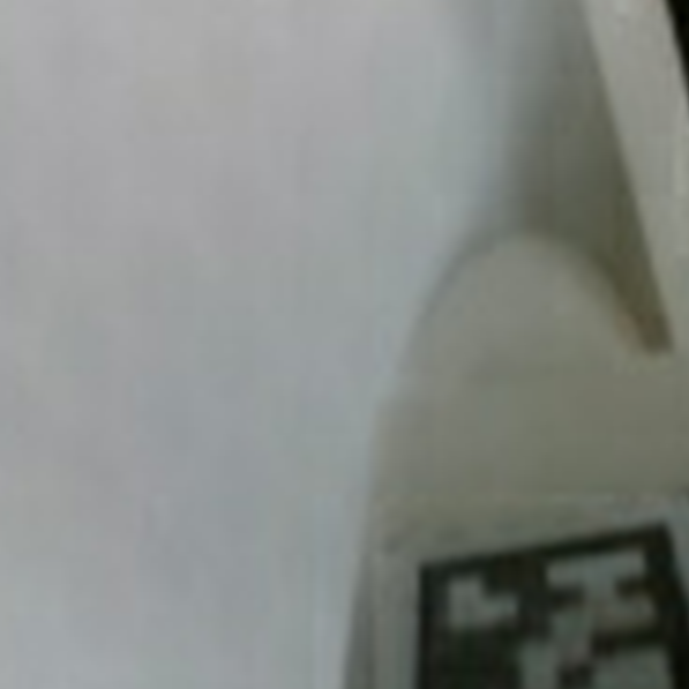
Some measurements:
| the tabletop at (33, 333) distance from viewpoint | 144 millimetres |
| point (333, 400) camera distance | 133 millimetres |
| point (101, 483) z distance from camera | 143 millimetres |
